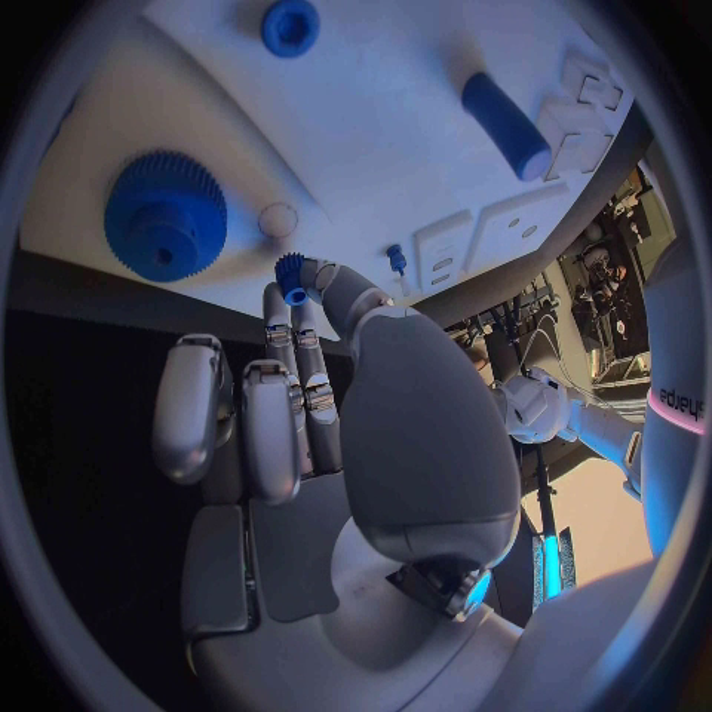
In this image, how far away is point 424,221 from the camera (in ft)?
0.45

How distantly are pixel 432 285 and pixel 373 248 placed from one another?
0.400ft

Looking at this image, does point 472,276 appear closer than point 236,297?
No

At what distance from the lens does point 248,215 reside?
8.8 cm

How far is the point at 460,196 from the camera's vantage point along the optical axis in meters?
0.12

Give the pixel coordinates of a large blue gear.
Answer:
[165, 215]

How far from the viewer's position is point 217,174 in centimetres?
6.1

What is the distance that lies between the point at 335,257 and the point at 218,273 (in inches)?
3.43

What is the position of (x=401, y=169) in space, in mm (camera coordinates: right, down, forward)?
(27, -79, 87)

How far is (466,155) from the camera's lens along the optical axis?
0.08 meters

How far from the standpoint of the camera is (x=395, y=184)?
0.314 feet

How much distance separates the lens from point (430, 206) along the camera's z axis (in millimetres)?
122

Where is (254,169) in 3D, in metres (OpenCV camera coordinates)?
(-0.043, -0.066, 0.068)

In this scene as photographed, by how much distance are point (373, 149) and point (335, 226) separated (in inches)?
2.03

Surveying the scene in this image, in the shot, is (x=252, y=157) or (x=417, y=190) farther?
(x=417, y=190)

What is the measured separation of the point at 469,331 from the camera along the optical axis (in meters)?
1.39

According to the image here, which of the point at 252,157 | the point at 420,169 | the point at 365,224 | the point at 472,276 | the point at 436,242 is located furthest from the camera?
the point at 472,276

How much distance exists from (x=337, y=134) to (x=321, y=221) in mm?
52
